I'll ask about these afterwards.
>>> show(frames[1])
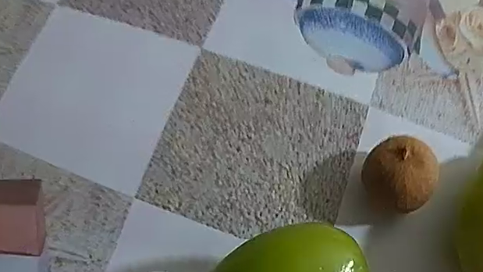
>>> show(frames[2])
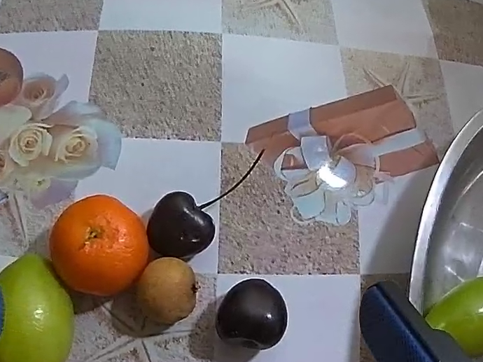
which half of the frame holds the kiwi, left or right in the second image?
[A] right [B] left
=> B
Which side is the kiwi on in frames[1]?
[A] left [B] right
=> B
